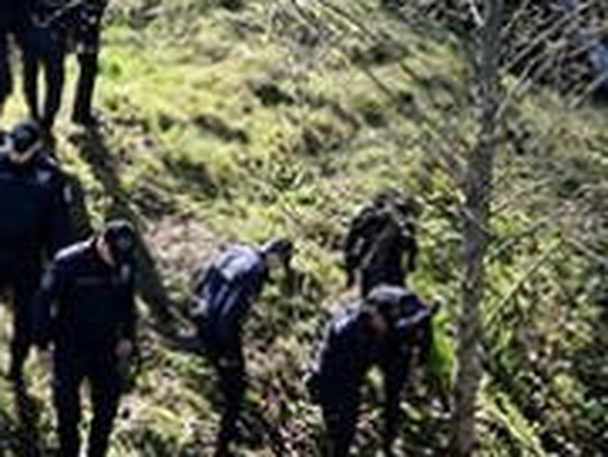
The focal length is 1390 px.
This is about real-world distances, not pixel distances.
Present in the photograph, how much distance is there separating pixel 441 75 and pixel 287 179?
409 centimetres

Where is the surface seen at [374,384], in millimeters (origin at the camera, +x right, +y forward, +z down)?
(610, 11981, 1353)

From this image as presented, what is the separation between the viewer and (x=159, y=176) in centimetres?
1328

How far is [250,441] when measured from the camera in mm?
10470

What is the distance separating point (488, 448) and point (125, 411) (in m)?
3.60

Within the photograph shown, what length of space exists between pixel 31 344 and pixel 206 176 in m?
4.92

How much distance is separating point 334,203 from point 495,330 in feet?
7.11

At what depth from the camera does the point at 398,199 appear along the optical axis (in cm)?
1138

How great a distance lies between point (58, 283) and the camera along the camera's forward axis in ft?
26.8

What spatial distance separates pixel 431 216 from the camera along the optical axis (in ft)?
48.9

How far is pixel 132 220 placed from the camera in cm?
1249

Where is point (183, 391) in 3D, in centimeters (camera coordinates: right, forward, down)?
(-92, 1051, 124)

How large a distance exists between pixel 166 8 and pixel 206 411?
25.4ft

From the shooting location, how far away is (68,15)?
40.3ft

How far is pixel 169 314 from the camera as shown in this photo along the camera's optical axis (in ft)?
37.8

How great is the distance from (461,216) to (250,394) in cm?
224

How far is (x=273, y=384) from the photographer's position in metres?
11.2

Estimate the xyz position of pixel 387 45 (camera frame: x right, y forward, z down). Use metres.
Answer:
(1.02, 17.04, -2.21)
